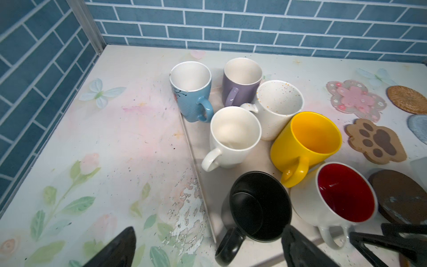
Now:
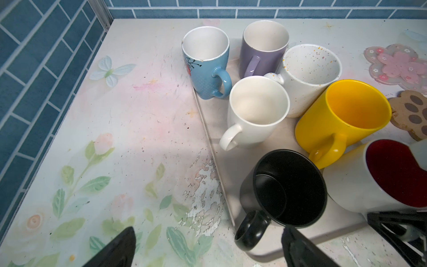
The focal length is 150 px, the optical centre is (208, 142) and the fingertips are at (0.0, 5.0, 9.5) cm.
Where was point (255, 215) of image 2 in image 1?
[232, 232]
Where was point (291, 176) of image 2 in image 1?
[265, 194]
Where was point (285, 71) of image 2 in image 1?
[259, 103]
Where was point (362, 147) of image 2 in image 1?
[316, 171]
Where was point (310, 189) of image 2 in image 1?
[279, 206]
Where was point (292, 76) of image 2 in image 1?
[264, 107]
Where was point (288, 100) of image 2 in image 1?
[260, 128]
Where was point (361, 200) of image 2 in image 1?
[323, 215]
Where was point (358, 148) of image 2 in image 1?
[313, 171]
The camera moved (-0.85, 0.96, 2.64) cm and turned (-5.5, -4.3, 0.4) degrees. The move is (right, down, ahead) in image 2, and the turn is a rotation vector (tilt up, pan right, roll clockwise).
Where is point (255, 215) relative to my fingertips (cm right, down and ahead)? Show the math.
Match in image 1: (232, 232)
Lens distortion: small
With the camera's turn undone = (232, 232) rotated by (5.5, 4.3, -0.4) degrees = (243, 214)
Disparity in x = 243 - 255 = -12 px
Pixels from centre = 243 - 208 = 35 px
Depth = (focal length * move right - pixels from centre * move ahead) / disparity = (150 * (-0.85) - 35 * 2.64) / (-12) = (-127.5 - 92.4) / (-12) = -219.9 / (-12) = 18.3 cm
Right of the camera: about 5.7 cm
Down from the camera: about 8.4 cm
From the fingertips = (right, down, depth) - fingertips = (5.7, 8.4, 18.3) - (0.0, 5.0, 9.5) = (5.7, 3.4, 8.8) cm
Between the fingers? no
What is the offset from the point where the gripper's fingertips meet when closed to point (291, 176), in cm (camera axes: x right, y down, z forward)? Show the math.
Match in image 1: (265, 194)
Lens distortion: small
With the camera's turn undone = (265, 194) rotated by (5.5, 4.3, -0.4) degrees = (277, 179)
Disparity in x = 277 - 291 = -14 px
Pixels from centre = 277 - 208 = 69 px
Depth = (focal length * move right - pixels from centre * move ahead) / disparity = (150 * (-0.85) - 69 * 2.64) / (-14) = (-127.5 - 182.16) / (-14) = -309.66 / (-14) = 22.1 cm
Right of the camera: about 12.3 cm
Down from the camera: about 4.7 cm
From the fingertips = (right, down, depth) - fingertips = (12.3, 4.7, 22.1) - (0.0, 5.0, 9.5) = (12.3, -0.3, 12.6) cm
Between the fingers? no
